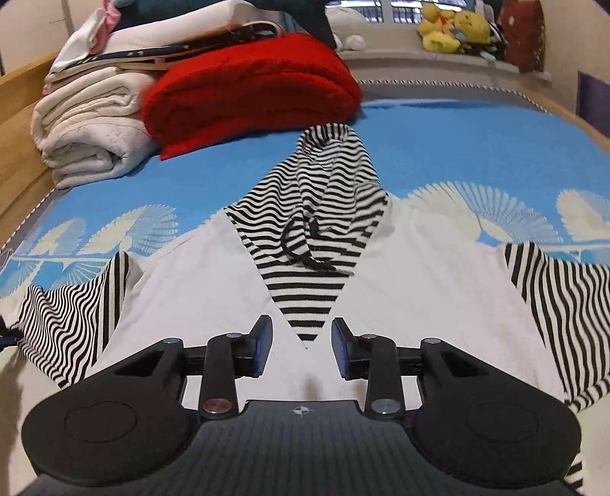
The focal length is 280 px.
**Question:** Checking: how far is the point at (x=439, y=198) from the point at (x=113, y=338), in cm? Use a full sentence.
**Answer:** The vector from the point at (x=439, y=198) to the point at (x=113, y=338) has a length of 49.2 cm.

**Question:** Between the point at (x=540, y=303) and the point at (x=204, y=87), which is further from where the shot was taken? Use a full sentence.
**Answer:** As for the point at (x=204, y=87) and the point at (x=540, y=303), the farther away is the point at (x=204, y=87).

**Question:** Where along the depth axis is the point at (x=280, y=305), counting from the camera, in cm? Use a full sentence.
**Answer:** Relative to the camera, the point at (x=280, y=305) sits at a depth of 29.8 cm.

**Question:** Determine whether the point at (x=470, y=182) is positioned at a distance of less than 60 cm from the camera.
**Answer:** yes

